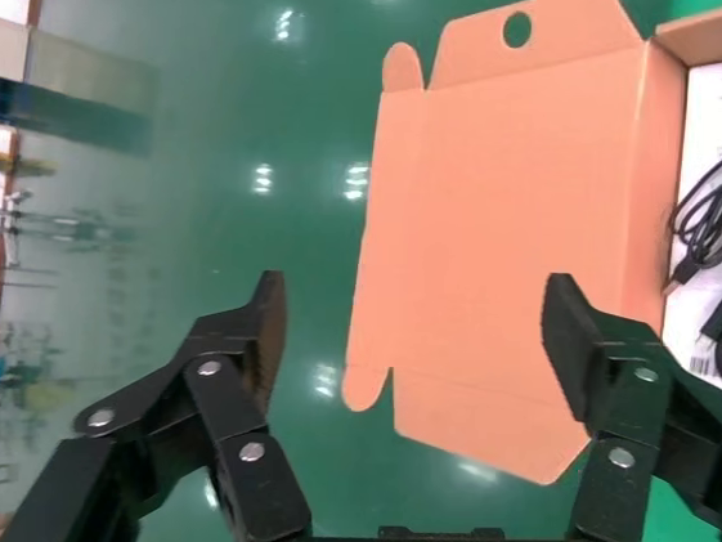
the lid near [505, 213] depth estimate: 40.7 centimetres.
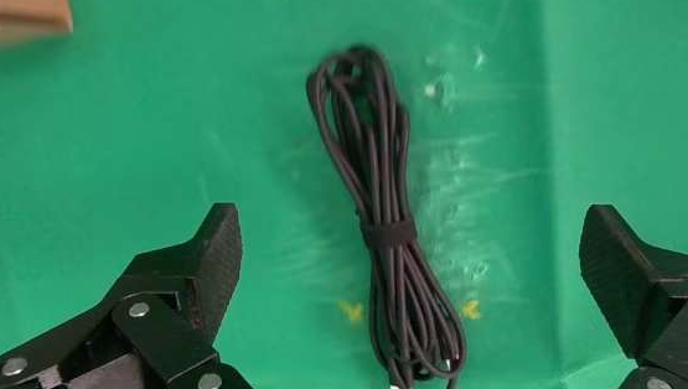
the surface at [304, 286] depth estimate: 31.2 centimetres.
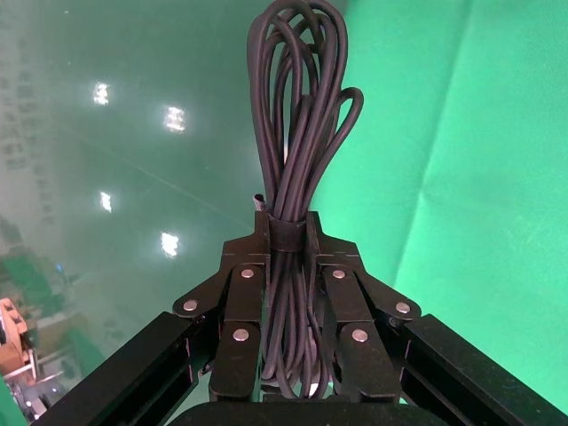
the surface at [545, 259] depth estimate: 32.0 centimetres.
